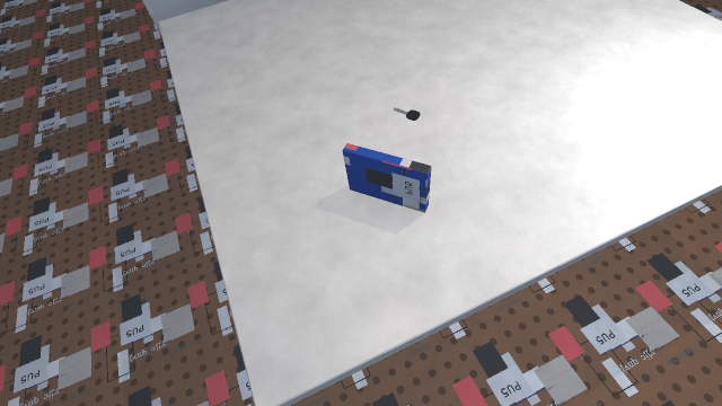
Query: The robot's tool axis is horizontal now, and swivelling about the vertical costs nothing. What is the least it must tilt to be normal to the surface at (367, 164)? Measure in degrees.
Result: 0
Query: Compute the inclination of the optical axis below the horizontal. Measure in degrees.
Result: 54
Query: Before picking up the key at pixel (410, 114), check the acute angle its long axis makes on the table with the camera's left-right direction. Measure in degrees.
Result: 33
